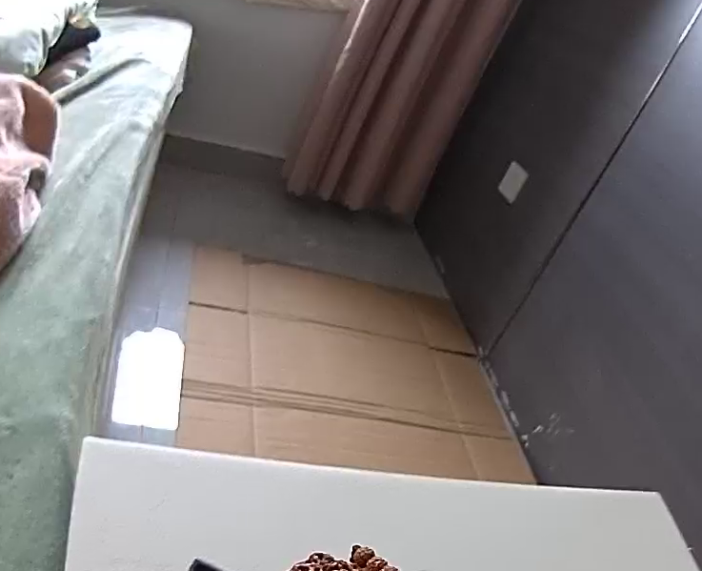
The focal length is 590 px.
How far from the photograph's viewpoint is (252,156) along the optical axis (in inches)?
67.13

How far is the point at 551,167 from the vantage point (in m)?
1.26

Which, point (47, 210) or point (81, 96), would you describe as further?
point (81, 96)

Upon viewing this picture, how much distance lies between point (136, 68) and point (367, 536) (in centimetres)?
88.4

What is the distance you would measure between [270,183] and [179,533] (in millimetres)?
1571

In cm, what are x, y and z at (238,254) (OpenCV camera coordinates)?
(-26.2, -8.0, 137.4)

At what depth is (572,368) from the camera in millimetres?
1048

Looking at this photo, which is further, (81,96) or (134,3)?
(134,3)

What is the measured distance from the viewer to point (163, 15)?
1.42 m

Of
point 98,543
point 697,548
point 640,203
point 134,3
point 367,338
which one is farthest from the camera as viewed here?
point 134,3

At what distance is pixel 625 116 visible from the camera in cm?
106.6

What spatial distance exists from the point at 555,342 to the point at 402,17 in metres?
0.90

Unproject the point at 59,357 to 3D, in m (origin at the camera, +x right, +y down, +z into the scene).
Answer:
(-0.180, 0.035, 0.331)

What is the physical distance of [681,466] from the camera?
0.75 meters

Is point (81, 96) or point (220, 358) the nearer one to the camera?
point (81, 96)

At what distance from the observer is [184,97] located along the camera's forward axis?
157.5 centimetres

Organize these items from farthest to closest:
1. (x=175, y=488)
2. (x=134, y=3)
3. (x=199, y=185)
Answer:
(x=199, y=185) → (x=134, y=3) → (x=175, y=488)

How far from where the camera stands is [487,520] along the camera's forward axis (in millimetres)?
335

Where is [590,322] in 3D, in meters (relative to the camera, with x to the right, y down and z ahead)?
(0.444, 0.053, 1.035)

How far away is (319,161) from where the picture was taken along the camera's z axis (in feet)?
5.26

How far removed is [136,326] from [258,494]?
2.722 feet

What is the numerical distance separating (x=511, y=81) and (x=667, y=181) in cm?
69.9

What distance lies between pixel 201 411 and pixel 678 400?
2.504 ft
